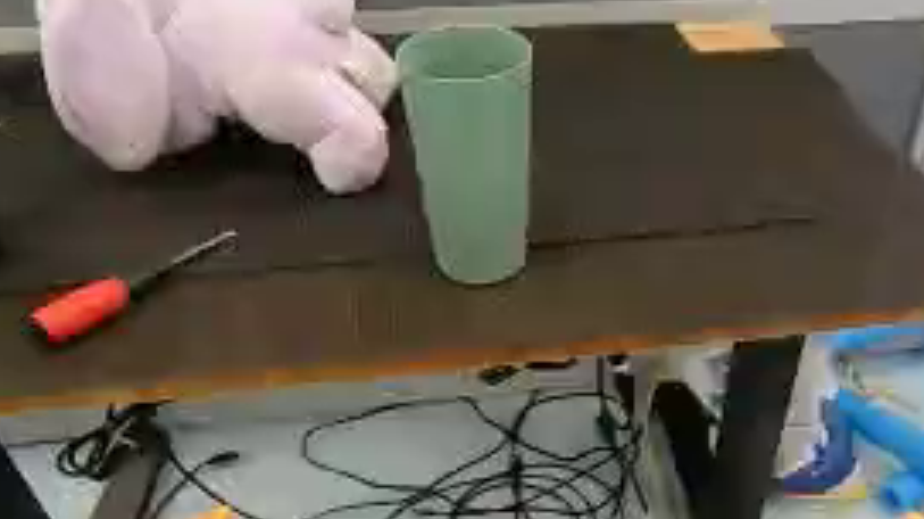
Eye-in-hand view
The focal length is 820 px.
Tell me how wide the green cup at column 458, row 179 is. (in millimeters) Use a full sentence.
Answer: Side to side, the width of the green cup at column 458, row 179 is about 72 millimeters.
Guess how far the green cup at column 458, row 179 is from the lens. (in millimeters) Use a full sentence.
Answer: The depth of the green cup at column 458, row 179 is 549 millimeters.
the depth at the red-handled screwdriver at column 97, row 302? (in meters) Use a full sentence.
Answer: The red-handled screwdriver at column 97, row 302 lies at roughly 0.555 meters from the camera.
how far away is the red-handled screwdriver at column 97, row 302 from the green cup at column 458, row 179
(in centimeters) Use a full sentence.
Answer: distance from the green cup at column 458, row 179 to the red-handled screwdriver at column 97, row 302 is roughly 25.9 centimeters
